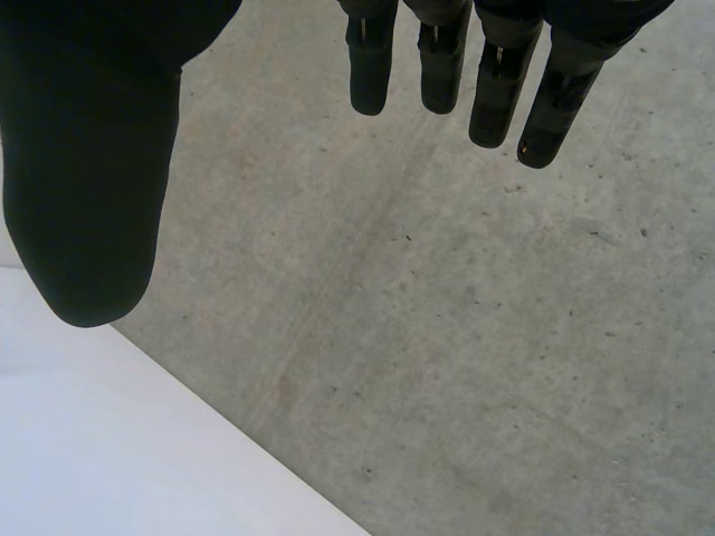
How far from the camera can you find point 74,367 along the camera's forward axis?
65.6cm

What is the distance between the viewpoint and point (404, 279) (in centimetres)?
70.8

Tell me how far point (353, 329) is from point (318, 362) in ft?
0.264

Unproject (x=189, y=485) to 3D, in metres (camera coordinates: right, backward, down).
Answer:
(-0.212, -0.564, 0.285)

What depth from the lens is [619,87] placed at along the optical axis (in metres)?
0.651

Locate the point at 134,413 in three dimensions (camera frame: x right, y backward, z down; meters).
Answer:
(-0.318, -0.634, 0.217)

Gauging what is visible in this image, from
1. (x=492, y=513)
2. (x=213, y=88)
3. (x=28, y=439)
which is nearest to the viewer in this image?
(x=28, y=439)

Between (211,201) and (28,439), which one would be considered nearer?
(28,439)

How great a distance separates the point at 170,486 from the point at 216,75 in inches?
28.22

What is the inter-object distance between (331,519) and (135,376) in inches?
15.31

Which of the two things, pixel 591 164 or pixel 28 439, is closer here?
pixel 28 439

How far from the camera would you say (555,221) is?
2.154 ft

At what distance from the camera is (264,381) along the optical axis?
753mm

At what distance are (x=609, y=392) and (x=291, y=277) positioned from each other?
1.688 ft

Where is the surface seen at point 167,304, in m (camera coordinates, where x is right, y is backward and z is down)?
(-0.350, -0.823, 0.075)

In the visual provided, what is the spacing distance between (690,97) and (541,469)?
1.882 feet

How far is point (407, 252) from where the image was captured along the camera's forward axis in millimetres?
712

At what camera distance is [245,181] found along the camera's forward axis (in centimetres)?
80.8

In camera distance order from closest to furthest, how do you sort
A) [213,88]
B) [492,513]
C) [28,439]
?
[28,439] < [492,513] < [213,88]

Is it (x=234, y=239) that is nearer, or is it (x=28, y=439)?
(x=28, y=439)

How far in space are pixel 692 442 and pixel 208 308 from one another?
0.763m

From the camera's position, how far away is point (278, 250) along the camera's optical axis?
774 mm

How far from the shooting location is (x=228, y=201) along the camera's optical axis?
812mm
